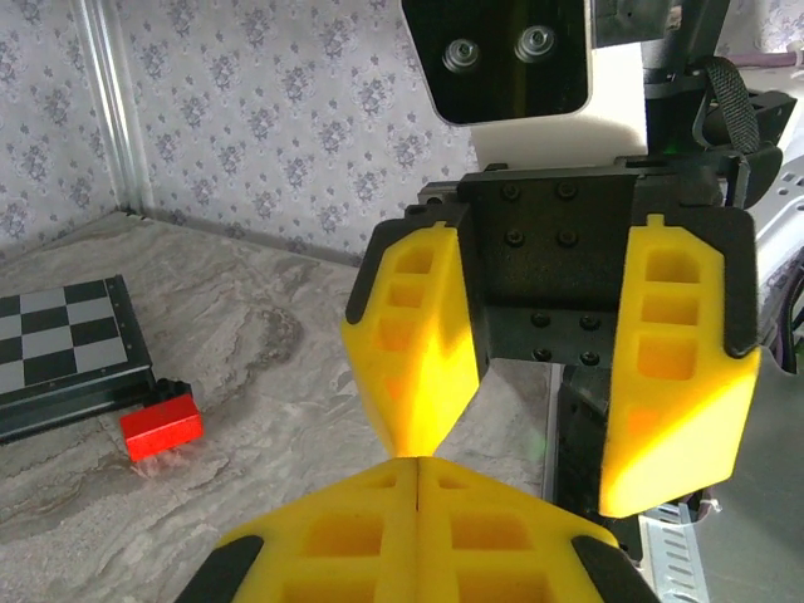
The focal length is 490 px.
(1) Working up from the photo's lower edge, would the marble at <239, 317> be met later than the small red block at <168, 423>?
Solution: yes
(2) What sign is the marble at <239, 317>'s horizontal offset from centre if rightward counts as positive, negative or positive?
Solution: negative
